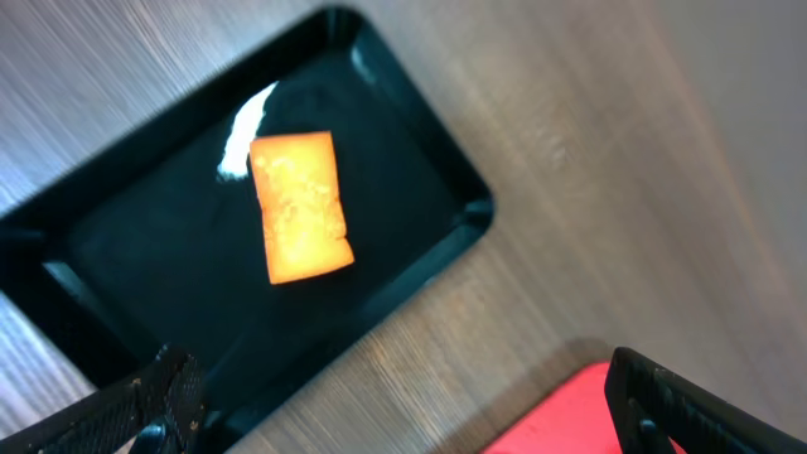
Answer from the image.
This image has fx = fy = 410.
Mirror this picture across its vertical midline: is the tray at column 133, row 271 now left or right of centre?
right
If the photo were flipped vertically, which side would the tray at column 133, row 271 be on, left or right?
left
